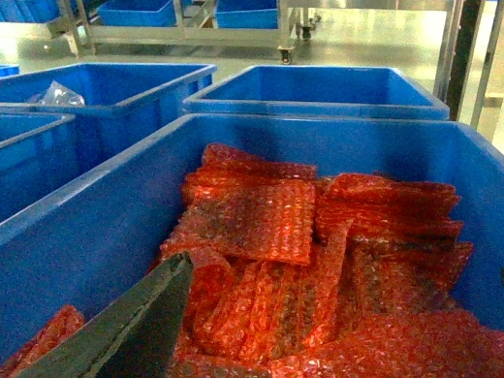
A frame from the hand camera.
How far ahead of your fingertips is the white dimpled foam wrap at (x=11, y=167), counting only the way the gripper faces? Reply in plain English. No white dimpled foam wrap in view, so I can't say.
